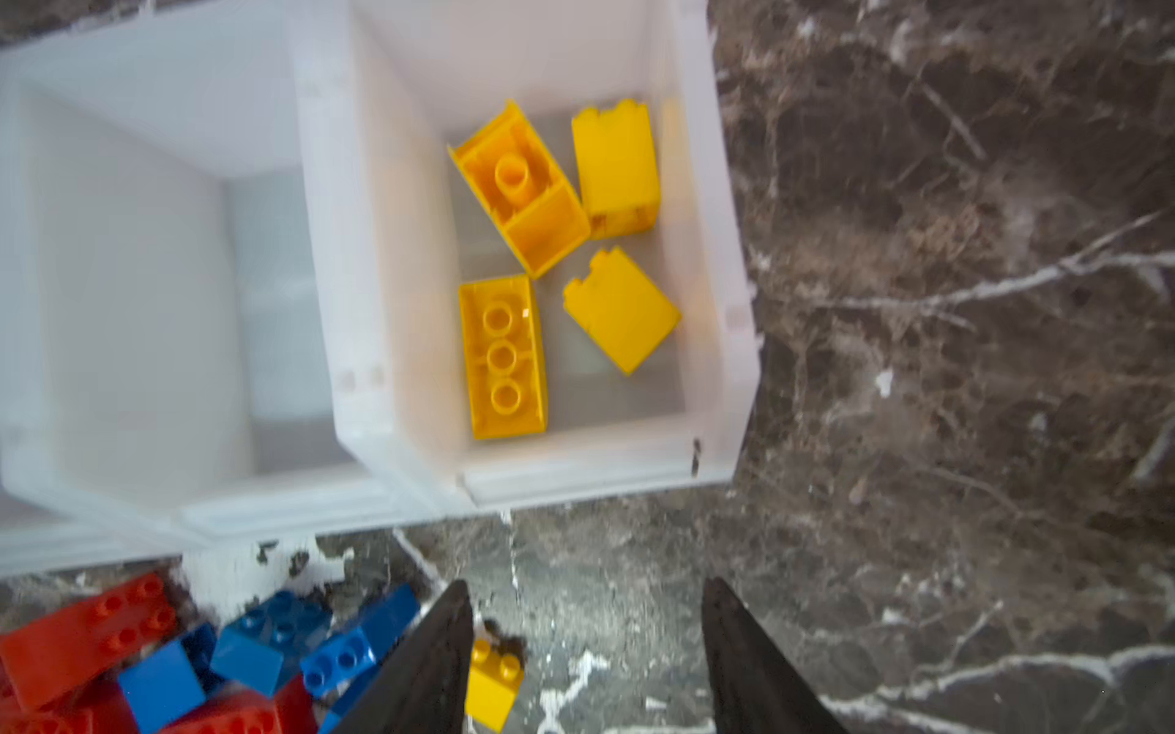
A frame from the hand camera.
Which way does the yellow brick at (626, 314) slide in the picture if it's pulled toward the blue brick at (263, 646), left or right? left
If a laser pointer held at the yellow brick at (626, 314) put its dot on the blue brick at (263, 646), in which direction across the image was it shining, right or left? left
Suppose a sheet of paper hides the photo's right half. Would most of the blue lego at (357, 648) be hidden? no
